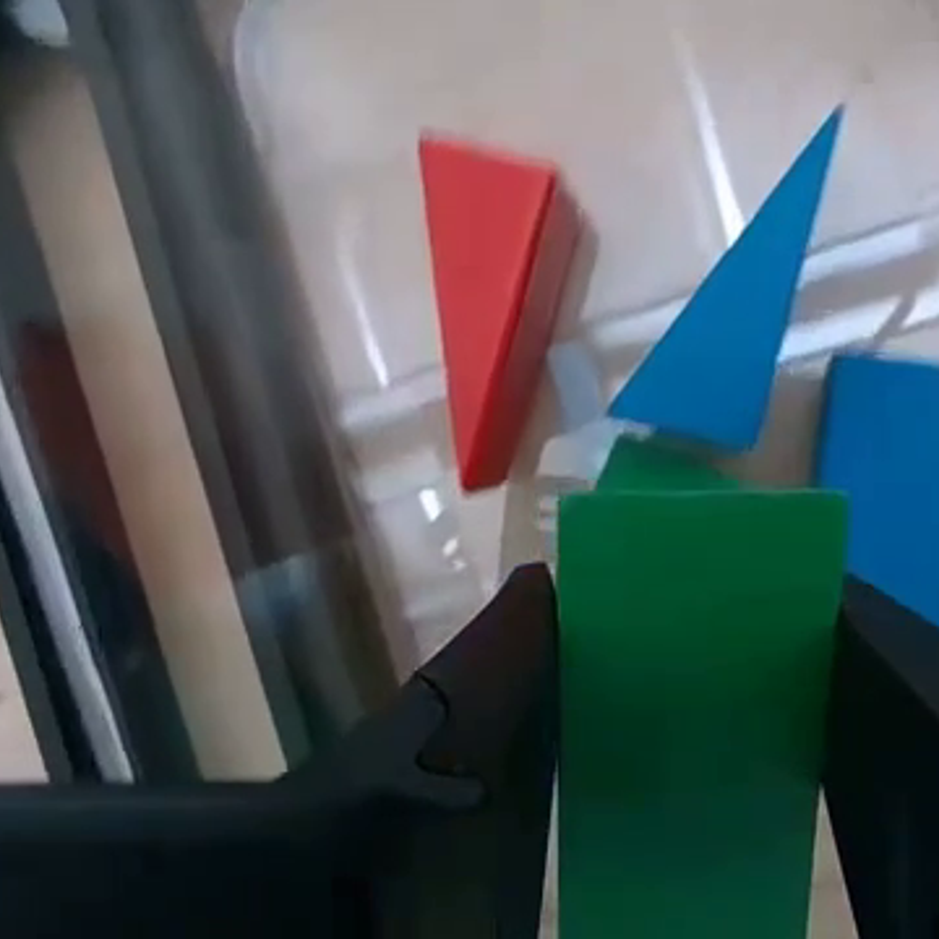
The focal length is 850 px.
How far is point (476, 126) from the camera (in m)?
0.180
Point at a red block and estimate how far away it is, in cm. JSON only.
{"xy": [504, 225], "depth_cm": 14.9}
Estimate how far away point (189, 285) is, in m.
0.172
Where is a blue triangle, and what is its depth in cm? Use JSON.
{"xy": [695, 392], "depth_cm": 14.4}
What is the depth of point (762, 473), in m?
0.176
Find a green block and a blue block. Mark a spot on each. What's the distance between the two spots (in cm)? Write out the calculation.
Green block: pixel (700, 572), depth ≈ 8.7 cm
Blue block: pixel (898, 455), depth ≈ 15.8 cm
Gap across the image ≈ 4.9 cm
Depth gap = 15.8 - 8.7 = 7.1 cm
Distance = sqrt(gap across the image^2 + depth gap^2) = sqrt(4.9^2 + 7.1^2) = 8.6 cm
